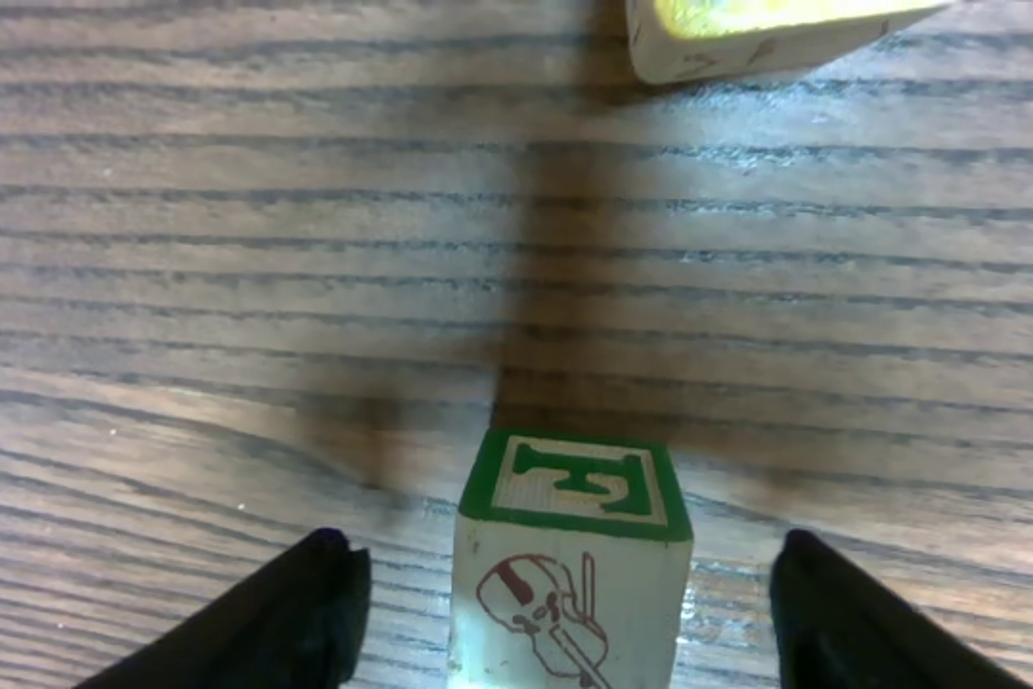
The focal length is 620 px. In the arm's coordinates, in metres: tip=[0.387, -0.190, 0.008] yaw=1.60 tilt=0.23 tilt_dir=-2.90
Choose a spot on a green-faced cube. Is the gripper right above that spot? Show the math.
Green-faced cube: pixel (572, 523)
Going straight down, the gripper lands at: (541, 565)
Error right in the image ≈ 0.004 m
Error up in the image ≈ 0.015 m
Image right, in the arm's axes = (cos(yaw), sin(yaw)) = (cos(1.60), sin(1.60)) = (-0.029, 1.000)
Image up, in the arm's axes = (-sin(yaw), cos(yaw)) = (-1.000, -0.029)
Move = error right · image right + error up · image up = 0.004 · (-0.029, 1.000) + 0.015 · (-1.000, -0.029) = (-0.015, 0.004) m
Goal = tip + move = (0.387, -0.190) + (-0.015, 0.004) = (0.372, -0.186) m
Length of the move = √((-0.015)² + 0.004²) = 0.016 m
Lined up (within 0.02 m)? 0.016 < 0.02, so yes
